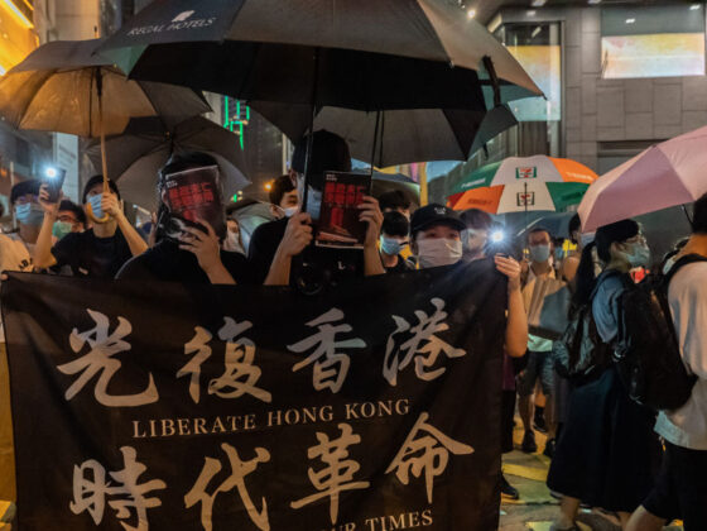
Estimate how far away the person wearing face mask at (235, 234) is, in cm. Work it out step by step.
Endpoints: (234, 218), (231, 251)
Actual size ≈ 33.8 cm
Size in pixels = sqrt((234 - 231)^2 + (251 - 218)^2) = 33 px
Focal length ≈ 670 px
Depth = focal length * actual size / size in pixels = 670 * 33.8 / 33 = 686.2 cm
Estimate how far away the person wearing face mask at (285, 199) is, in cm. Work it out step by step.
Endpoints: (283, 175), (283, 217)
Actual size ≈ 32.0 cm
Size in pixels = 217 - 175 = 42 px
Depth = focal length * actual size / size in pixels = 670 * 32.0 / 42 = 510.5 cm
